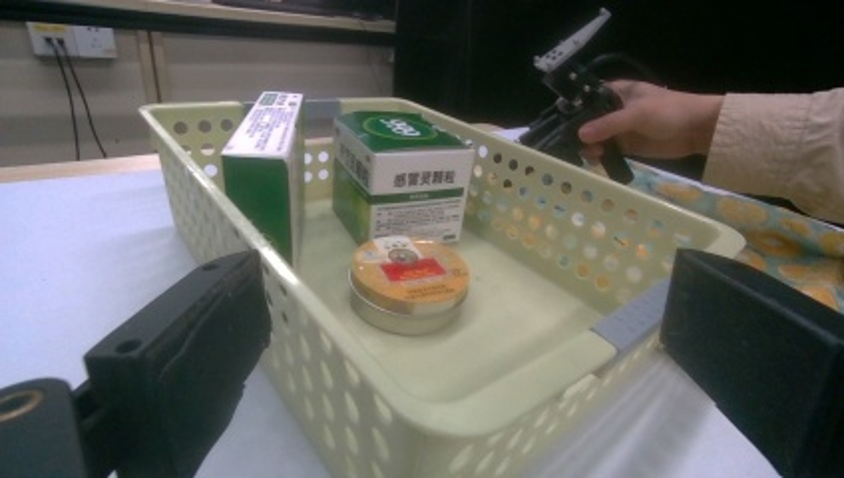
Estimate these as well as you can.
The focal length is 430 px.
[request] For a two-finger grasp, how wide is the round tin in inches?
[reply] 2.6 inches.
[request] Where along the depth axis is the green box, counting from the camera in inches?
[reply] 11.1 inches.
[request] How far is the tall carton at (269, 168) to the round tin at (407, 285) in inches?
[reply] 3.7 inches.
[request] Camera distance of the round tin in inches?
[reply] 9.4 inches.
